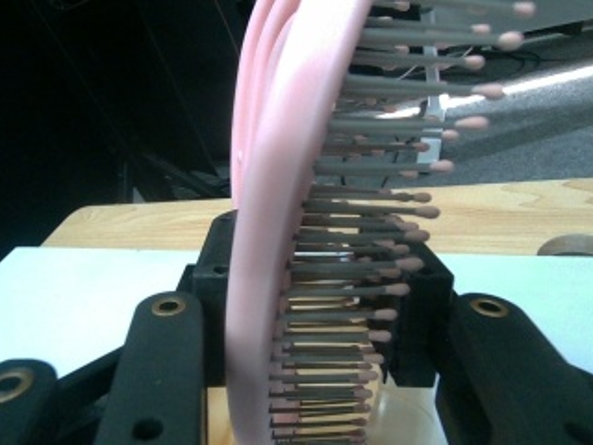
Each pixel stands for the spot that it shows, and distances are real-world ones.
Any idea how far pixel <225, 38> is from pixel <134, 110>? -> roughly 0.40 m
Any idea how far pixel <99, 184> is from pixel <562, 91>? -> roughly 1.64 m
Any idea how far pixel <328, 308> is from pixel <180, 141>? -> roughly 1.41 m
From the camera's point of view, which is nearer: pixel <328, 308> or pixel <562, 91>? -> pixel <328, 308>
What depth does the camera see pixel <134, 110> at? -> roughly 1.32 m
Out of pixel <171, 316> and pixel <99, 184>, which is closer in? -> pixel <171, 316>
